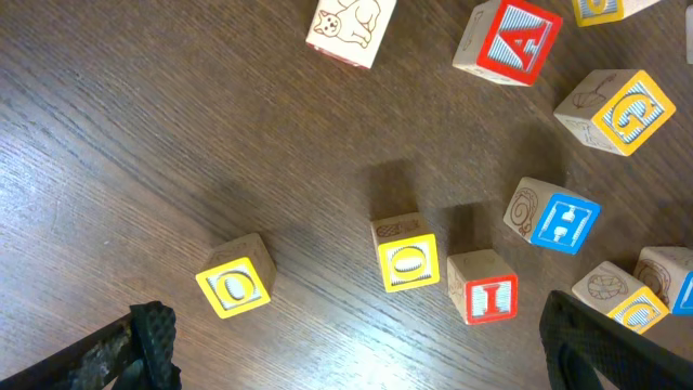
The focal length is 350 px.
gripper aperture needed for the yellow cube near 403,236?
1.2 inches
